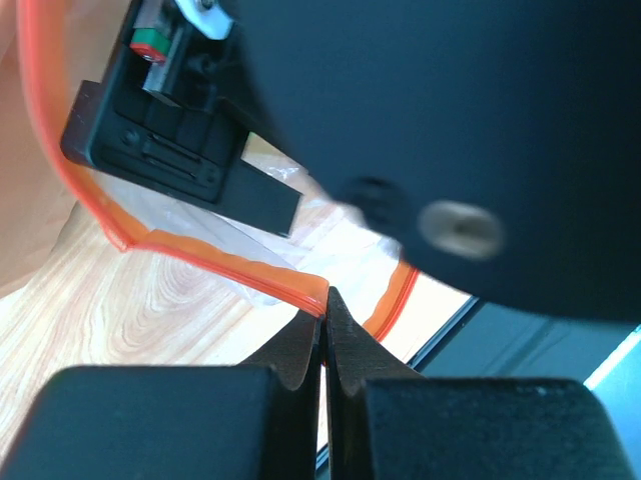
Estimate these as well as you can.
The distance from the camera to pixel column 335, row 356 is 0.08 m.
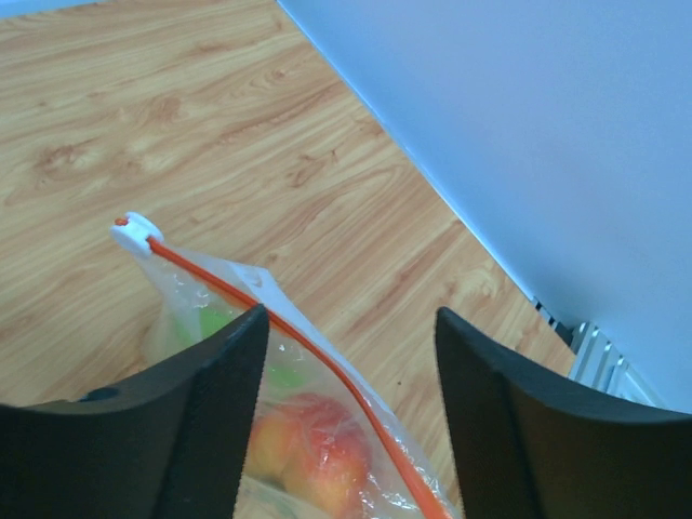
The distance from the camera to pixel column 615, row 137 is 0.48 m.
